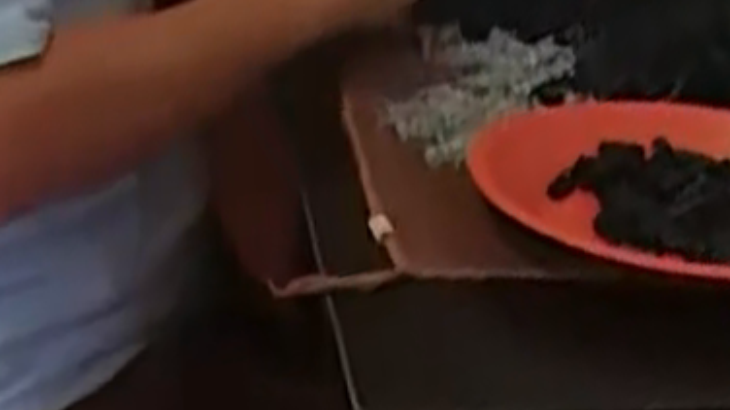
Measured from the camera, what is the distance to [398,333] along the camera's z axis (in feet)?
2.13

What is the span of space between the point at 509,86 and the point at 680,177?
0.544 feet

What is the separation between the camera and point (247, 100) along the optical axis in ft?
2.73

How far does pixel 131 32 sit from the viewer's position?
724 millimetres

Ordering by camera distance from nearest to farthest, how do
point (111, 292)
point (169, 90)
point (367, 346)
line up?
point (367, 346)
point (169, 90)
point (111, 292)

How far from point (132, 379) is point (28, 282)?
0.273ft

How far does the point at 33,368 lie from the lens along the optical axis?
0.89 meters

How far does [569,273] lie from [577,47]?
0.29 metres

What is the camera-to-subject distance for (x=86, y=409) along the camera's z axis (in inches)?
34.29

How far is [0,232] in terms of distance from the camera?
79.0cm

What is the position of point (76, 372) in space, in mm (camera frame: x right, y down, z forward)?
(-178, 103, 903)

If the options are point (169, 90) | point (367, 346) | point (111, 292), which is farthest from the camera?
point (111, 292)

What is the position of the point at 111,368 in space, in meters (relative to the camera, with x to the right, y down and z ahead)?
(-0.157, 0.101, 0.910)

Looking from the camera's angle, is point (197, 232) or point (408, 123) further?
point (197, 232)

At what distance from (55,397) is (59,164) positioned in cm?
20.1

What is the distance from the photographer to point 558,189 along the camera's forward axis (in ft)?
2.34

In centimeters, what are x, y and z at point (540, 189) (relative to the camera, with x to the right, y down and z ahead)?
(8.5, -0.8, 71.2)

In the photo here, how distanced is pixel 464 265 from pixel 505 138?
0.340ft

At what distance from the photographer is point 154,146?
812 millimetres

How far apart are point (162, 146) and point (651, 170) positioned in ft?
0.90

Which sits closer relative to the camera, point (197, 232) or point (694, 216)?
point (694, 216)

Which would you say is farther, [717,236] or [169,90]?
[169,90]

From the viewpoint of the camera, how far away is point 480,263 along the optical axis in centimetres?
65.1
